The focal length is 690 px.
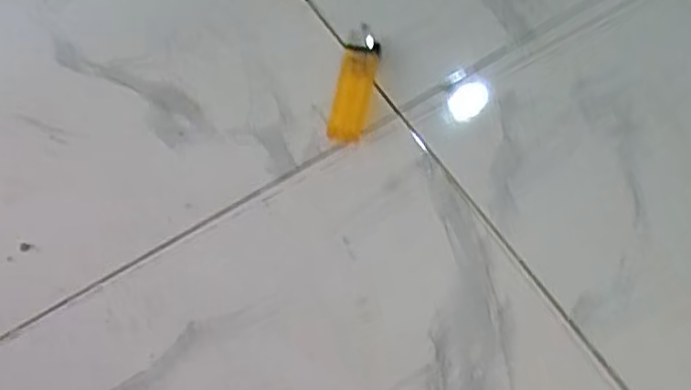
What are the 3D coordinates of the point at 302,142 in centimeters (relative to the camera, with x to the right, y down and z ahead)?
(-2.7, -3.3, 43.2)

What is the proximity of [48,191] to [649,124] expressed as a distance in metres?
0.382

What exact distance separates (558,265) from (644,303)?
50mm

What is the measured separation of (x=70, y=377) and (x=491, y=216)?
0.254 metres

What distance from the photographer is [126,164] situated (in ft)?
1.432

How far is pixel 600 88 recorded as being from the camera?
456 mm

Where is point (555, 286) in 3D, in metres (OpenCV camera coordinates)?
(0.119, 0.051, 0.392)

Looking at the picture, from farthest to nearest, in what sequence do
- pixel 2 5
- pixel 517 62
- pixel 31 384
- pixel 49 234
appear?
pixel 2 5, pixel 517 62, pixel 49 234, pixel 31 384

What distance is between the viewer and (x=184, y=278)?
404 mm

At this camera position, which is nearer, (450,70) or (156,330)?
(156,330)

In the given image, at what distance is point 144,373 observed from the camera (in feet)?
1.242

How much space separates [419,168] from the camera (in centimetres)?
42.3

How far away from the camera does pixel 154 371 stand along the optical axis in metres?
0.380

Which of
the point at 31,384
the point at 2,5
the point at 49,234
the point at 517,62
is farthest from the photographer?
the point at 2,5

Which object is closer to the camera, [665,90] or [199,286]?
[199,286]

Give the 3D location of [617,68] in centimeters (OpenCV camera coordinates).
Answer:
(18.2, -8.5, 46.2)

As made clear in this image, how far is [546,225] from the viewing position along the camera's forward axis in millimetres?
409

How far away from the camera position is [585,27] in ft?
1.581

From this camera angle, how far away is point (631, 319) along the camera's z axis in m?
0.380

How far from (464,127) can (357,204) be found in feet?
0.269

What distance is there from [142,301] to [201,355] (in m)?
0.049

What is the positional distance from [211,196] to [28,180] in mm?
117

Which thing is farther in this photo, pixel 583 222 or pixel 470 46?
pixel 470 46
